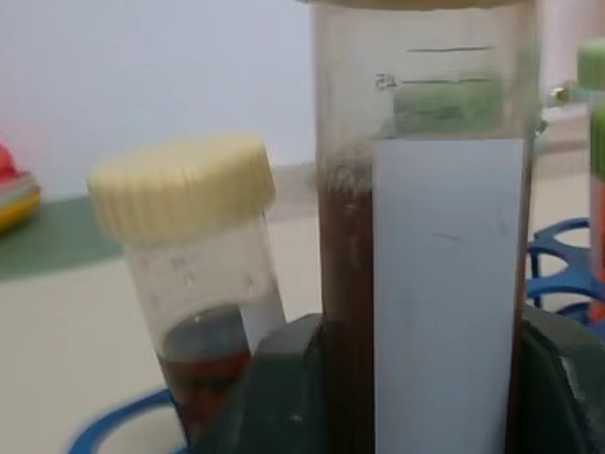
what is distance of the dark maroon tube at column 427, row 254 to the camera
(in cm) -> 7.1
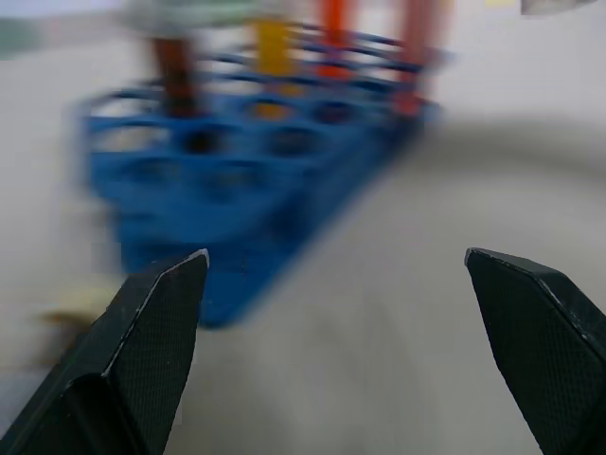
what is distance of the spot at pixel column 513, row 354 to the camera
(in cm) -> 8.0
